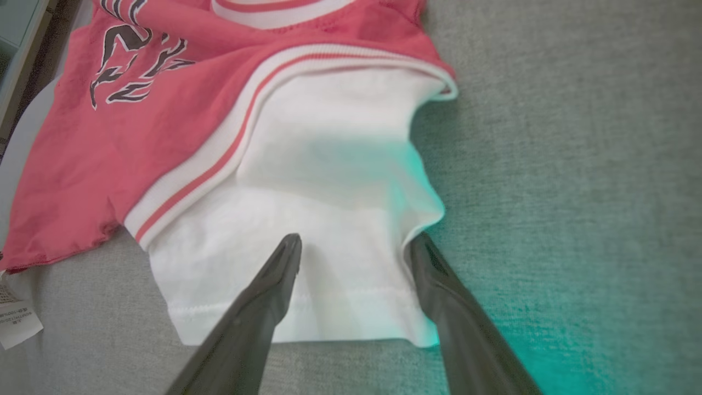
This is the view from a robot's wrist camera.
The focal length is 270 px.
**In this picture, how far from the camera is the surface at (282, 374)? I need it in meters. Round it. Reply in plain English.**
Depth: 0.11 metres.

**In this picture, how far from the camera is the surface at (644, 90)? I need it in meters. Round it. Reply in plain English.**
Depth: 0.07 metres.

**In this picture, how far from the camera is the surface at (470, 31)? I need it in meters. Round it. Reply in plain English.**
Depth: 0.09 metres.

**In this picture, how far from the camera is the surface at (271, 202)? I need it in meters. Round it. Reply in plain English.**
Depth: 0.11 metres.

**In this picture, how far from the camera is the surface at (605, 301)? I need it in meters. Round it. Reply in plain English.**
Depth: 0.07 metres.

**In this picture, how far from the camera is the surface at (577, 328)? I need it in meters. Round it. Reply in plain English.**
Depth: 0.07 metres.

